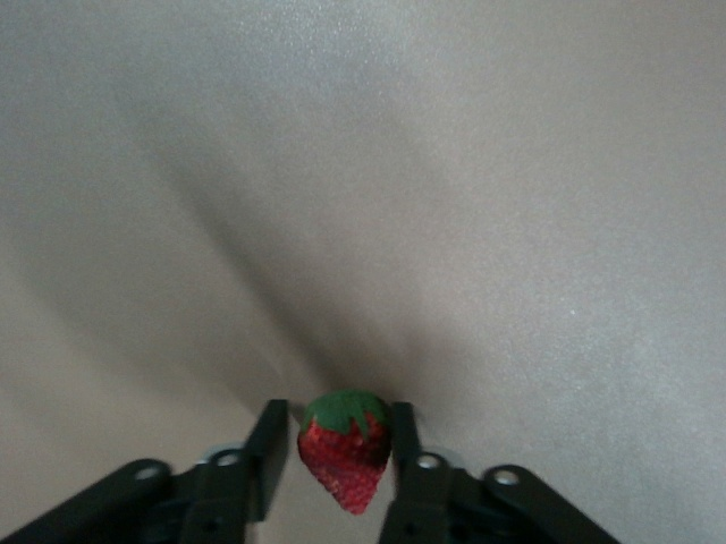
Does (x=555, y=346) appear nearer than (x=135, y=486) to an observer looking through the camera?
No

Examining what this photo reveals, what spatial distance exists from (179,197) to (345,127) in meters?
0.064

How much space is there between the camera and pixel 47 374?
171 millimetres

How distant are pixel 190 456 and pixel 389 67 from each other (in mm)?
159

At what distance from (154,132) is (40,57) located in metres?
0.049

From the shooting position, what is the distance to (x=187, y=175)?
0.153 m

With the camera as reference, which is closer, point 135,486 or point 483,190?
point 135,486

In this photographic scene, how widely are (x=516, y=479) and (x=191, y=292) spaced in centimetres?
12.1

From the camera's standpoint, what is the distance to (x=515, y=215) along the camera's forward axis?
0.143 meters

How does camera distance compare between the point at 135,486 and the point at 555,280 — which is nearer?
the point at 135,486

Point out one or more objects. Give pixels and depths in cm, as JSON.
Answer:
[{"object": "held strawberry", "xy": [344, 459], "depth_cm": 13.7}]

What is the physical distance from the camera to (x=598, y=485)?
152 mm

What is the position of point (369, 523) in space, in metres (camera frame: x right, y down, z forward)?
(0.001, 0.093, 0.164)

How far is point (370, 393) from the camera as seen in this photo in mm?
154

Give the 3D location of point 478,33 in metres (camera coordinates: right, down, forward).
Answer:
(0.035, -0.076, 0.136)

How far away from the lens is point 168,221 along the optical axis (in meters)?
0.156

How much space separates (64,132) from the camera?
0.156 metres

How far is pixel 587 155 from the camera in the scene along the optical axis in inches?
5.43
